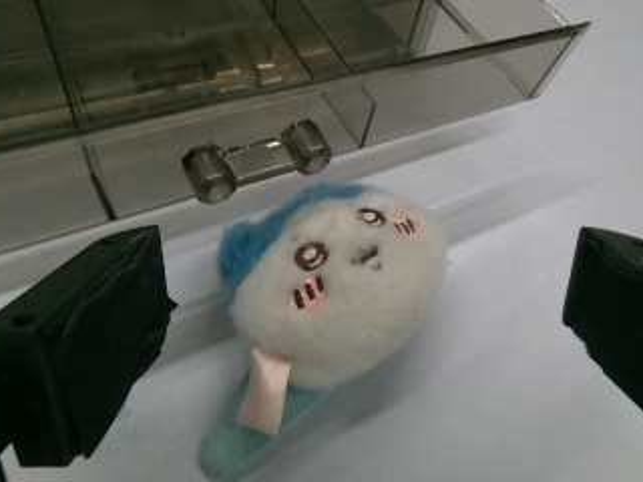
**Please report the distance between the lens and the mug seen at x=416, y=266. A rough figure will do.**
mug not visible

